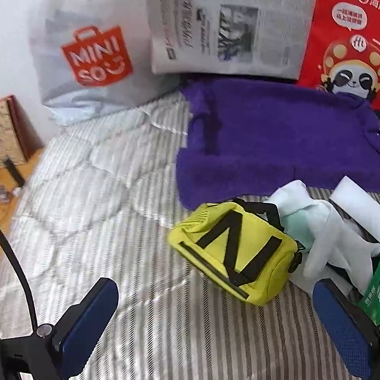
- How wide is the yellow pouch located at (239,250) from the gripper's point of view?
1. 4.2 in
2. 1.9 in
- 1. 4.2 in
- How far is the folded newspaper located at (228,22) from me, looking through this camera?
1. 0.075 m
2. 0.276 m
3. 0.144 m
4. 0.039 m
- 2. 0.276 m
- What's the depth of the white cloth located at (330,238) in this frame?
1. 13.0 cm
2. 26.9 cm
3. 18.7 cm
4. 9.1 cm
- 3. 18.7 cm
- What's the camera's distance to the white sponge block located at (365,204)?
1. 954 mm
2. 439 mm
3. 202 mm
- 3. 202 mm
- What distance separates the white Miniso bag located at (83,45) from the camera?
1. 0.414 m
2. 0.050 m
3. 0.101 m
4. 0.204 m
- 4. 0.204 m
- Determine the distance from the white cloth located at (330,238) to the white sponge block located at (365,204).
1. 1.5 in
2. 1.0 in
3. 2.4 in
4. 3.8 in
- 3. 2.4 in
